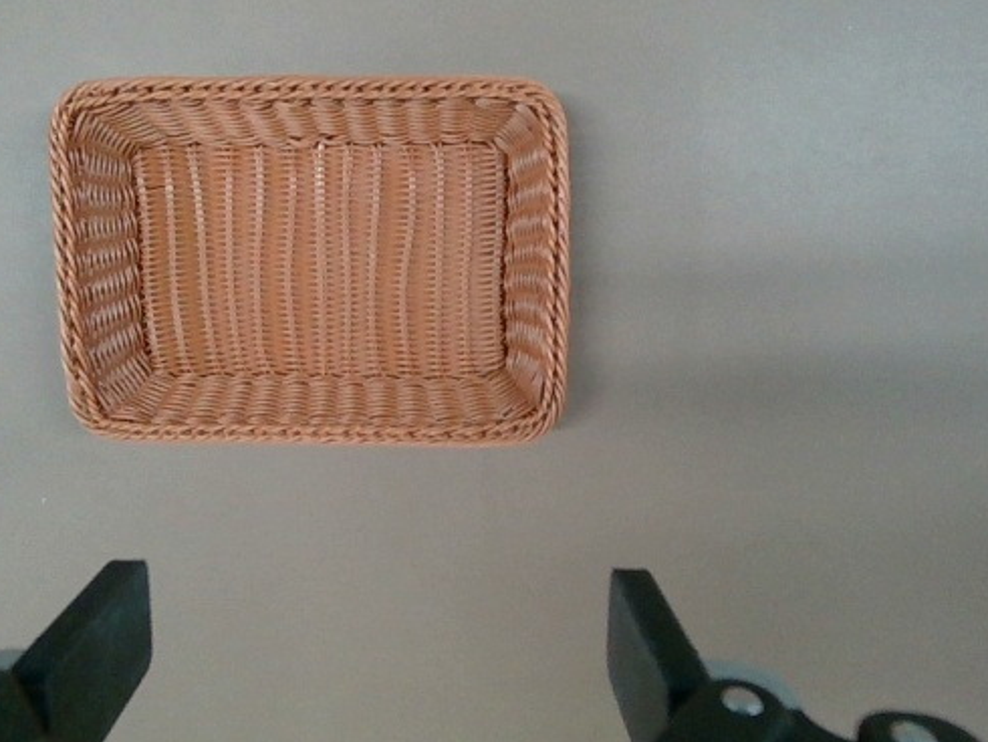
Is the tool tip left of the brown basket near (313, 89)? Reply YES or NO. NO.
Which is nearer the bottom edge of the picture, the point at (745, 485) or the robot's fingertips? The robot's fingertips.
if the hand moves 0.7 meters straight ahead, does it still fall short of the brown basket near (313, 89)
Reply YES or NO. NO.
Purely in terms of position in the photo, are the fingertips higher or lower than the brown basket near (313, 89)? Lower.
